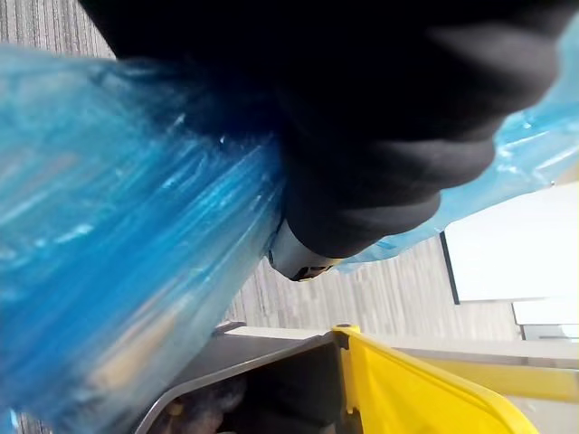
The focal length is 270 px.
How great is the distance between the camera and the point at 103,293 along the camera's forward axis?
0.078 m

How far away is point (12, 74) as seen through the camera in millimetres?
67

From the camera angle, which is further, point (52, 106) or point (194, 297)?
point (194, 297)

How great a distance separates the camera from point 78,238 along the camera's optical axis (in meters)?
0.075

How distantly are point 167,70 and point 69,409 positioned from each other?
0.101 metres

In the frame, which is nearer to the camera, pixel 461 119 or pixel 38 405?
pixel 461 119

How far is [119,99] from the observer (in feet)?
0.228

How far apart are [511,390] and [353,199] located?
0.341m

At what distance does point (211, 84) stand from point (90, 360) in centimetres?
8.7

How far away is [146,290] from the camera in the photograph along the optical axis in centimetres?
8.2

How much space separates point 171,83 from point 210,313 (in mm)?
73

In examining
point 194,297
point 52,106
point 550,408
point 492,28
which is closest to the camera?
point 492,28

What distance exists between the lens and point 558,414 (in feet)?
0.806

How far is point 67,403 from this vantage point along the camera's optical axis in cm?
8.1

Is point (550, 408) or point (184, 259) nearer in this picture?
point (184, 259)

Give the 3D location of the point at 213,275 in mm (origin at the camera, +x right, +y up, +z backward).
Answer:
(-28, -17, -93)

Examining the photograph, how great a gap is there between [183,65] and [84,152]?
35mm

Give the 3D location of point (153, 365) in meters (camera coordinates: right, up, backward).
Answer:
(-0.046, -0.045, -0.088)

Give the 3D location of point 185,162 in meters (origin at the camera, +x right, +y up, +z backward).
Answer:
(-0.031, 0.018, -0.077)

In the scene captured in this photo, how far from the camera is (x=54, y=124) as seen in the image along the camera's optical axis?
0.224ft

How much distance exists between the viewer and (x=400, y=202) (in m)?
0.070

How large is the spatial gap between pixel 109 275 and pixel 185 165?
3.8 cm

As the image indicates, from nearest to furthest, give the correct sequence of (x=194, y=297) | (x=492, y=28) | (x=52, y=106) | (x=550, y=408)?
1. (x=492, y=28)
2. (x=52, y=106)
3. (x=194, y=297)
4. (x=550, y=408)
